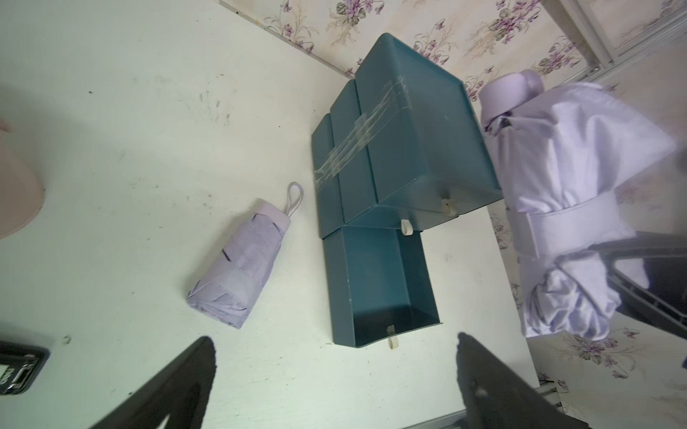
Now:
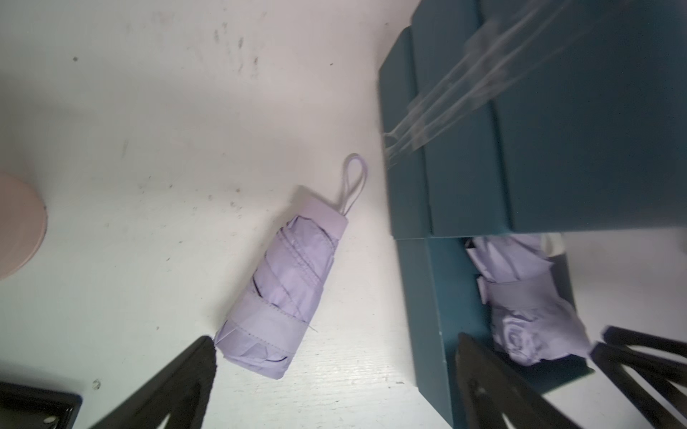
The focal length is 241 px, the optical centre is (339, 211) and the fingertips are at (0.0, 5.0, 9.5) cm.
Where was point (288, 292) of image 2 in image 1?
[249, 260]
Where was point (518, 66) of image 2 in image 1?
[374, 130]
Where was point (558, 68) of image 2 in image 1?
[385, 131]
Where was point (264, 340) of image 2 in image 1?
[231, 292]
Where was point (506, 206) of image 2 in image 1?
[375, 194]
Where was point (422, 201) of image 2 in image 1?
[338, 205]
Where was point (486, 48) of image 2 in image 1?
[362, 124]
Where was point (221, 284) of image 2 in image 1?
[190, 261]
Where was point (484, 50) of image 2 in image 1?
[362, 125]
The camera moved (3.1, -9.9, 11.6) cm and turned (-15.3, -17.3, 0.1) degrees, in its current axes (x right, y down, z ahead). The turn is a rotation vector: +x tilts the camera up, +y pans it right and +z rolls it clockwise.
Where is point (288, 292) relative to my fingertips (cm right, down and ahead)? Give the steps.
In image 1: (249, 260)
Lens distortion: small
Corrected for the turn = (249, 260) rotated by (15.3, 17.3, -0.1) degrees = (327, 194)
Parallax in y = 194 - 292 = -98 px
Pixels from centre = 194 - 211 = -17 px
Depth = (focal length * move down - pixels from centre * move ahead) / parallax = (241 * (-9.9) - (-17) * 11.6) / (-98) = (-2385.9 - (-197.2)) / (-98) = -2188.7 / (-98) = 22.3 cm
Right of the camera ≈ -4.7 cm
Down from the camera ≈ 7.0 cm
Offset = (right, down, depth) - fingertips = (-4.7, 7.0, 22.3) - (0.0, 5.0, 9.5) = (-4.7, 2.0, 12.8) cm
Between the fingers? no
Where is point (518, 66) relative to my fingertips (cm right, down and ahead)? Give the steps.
In image 1: (374, 130)
Lens distortion: small
Corrected for the turn = (374, 130) rotated by (15.3, 17.3, -0.1) degrees = (467, 34)
Parallax in x = 467 - 518 = -51 px
Pixels from centre = 467 - 339 = 128 px
Depth = (focal length * move right - pixels from centre * move ahead) / parallax = (241 * 3.1 - 128 * 11.6) / (-51) = (747.1 - 1484.8) / (-51) = -737.7 / (-51) = 14.5 cm
Right of the camera ≈ 10.9 cm
Down from the camera ≈ -8.3 cm
Offset = (right, down, depth) - fingertips = (10.9, -8.3, 14.5) - (0.0, 5.0, 9.5) = (10.9, -13.3, 5.0) cm
Between the fingers? no
